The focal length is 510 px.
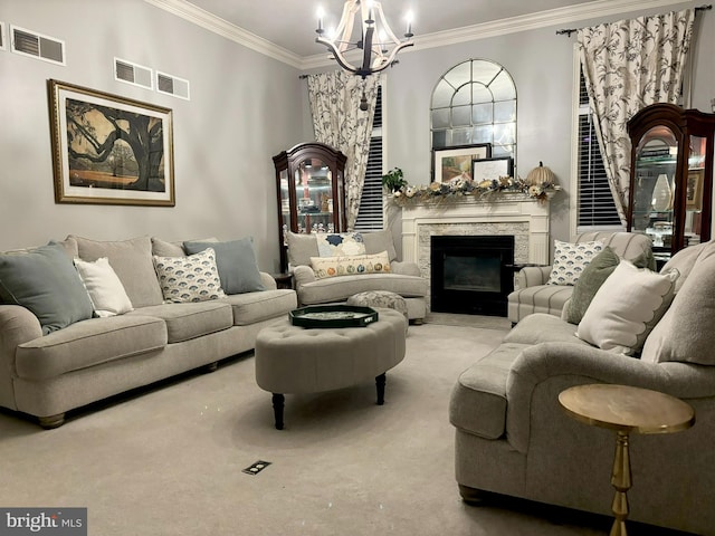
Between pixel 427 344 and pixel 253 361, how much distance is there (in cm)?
146

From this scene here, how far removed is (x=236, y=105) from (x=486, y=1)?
268 centimetres

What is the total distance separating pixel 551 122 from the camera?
5227 mm

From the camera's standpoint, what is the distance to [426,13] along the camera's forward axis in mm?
5027

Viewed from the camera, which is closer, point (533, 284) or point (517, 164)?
point (533, 284)

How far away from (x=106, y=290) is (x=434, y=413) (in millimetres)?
2213

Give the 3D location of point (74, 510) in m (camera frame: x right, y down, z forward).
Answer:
(-1.05, 0.90, 1.89)

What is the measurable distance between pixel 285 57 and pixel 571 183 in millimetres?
3572

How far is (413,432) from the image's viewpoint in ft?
8.32

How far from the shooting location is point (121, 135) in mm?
4164

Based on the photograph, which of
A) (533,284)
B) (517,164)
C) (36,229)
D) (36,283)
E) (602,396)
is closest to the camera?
(602,396)

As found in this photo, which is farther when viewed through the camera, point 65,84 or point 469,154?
point 469,154

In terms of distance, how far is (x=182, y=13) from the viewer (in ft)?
15.4

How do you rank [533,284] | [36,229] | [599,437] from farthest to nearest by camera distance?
[533,284] → [36,229] → [599,437]

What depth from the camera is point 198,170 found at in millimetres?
4949

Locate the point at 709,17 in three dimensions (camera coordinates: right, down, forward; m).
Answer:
(3.10, -2.21, 4.49)

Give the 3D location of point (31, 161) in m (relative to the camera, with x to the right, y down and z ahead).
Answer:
(-2.28, -0.75, 3.57)

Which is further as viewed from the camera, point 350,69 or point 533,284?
point 533,284

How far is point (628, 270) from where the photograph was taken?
2.31 metres

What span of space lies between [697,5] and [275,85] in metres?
4.24

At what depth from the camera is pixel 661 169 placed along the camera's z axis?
14.5 ft

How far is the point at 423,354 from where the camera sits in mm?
4027

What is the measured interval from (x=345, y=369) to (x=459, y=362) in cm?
144
